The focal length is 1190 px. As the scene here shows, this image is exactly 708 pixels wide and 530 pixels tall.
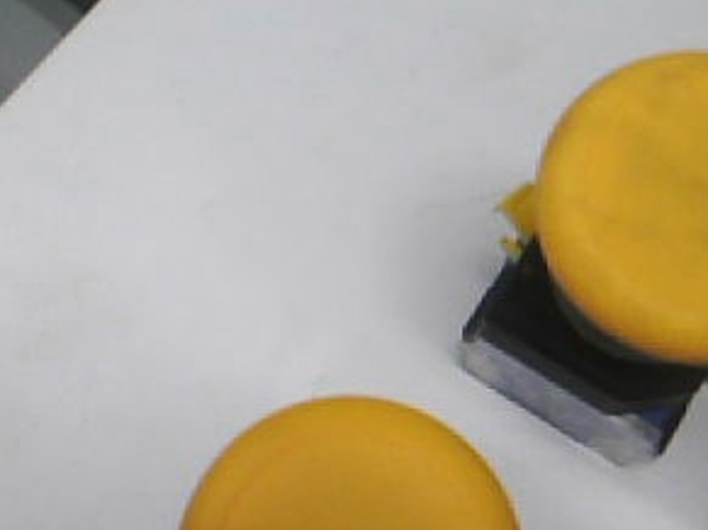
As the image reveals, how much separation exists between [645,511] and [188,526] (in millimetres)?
102

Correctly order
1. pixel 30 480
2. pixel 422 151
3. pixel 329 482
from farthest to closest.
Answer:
pixel 422 151 → pixel 30 480 → pixel 329 482

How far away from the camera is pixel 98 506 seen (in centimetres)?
20.2

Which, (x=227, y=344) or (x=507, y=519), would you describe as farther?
(x=227, y=344)

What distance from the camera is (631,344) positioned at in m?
0.14

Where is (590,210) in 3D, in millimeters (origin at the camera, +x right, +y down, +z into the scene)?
(28, -6, 140)

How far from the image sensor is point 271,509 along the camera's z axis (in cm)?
12.8

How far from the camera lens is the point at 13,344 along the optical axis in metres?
0.21

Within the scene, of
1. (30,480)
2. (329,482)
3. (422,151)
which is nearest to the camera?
(329,482)

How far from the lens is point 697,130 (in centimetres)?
14.3

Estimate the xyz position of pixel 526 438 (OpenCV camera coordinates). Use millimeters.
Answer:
(30, 30, 207)

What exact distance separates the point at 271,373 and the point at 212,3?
2.93 inches

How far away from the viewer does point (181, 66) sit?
228mm

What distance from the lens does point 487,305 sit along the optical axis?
18.3cm

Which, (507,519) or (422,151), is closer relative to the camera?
(507,519)

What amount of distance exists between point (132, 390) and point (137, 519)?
2.2 cm

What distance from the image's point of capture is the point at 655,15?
234mm

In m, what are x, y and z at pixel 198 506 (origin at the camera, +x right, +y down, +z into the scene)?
(-0.017, 0.027, 0.130)

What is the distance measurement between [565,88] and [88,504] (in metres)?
0.12

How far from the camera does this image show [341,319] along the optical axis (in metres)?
0.21

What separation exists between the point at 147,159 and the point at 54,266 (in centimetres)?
2.6

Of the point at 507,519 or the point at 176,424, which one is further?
the point at 176,424

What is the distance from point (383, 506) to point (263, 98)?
0.380ft
